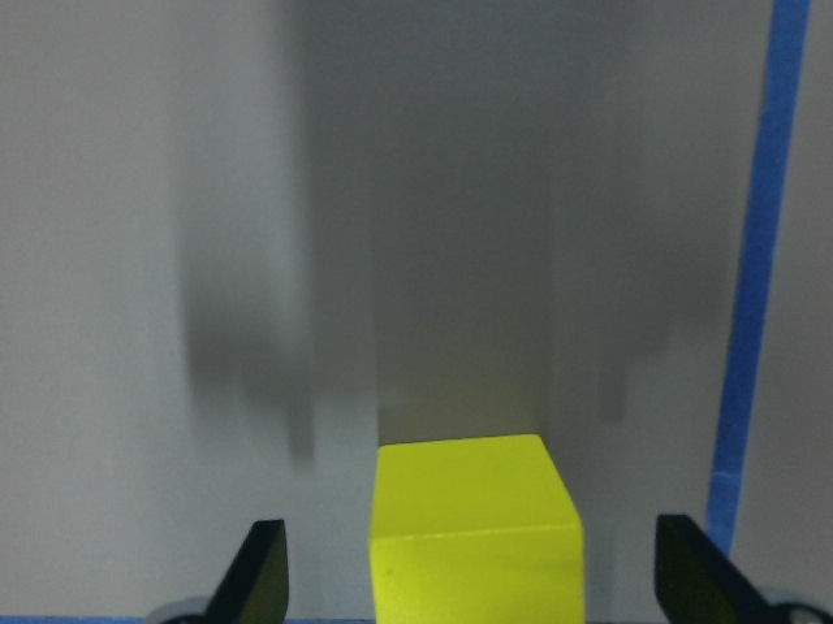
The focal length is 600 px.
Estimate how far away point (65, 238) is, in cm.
17.2
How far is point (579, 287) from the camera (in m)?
0.176
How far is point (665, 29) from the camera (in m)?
0.161
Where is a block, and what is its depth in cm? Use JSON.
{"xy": [475, 525], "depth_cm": 14.3}
